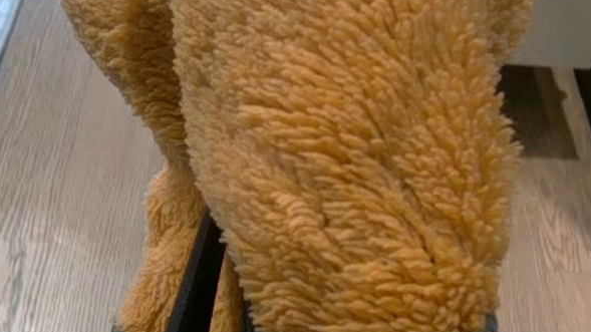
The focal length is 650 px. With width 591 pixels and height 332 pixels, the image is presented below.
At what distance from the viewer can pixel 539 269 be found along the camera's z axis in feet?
2.80

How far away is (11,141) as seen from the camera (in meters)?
0.89

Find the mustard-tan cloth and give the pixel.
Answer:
(332, 122)

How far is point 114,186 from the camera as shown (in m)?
0.86

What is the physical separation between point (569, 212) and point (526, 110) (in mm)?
185

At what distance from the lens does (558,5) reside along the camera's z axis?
2.751ft

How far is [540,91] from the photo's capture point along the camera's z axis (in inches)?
41.50

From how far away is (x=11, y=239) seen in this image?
31.47 inches

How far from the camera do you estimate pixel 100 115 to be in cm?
92.7

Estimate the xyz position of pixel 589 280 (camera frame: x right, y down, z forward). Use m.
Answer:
(0.379, 0.148, 0.855)

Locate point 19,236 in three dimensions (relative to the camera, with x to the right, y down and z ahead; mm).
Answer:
(-354, 88, 803)

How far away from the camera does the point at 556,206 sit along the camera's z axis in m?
0.92
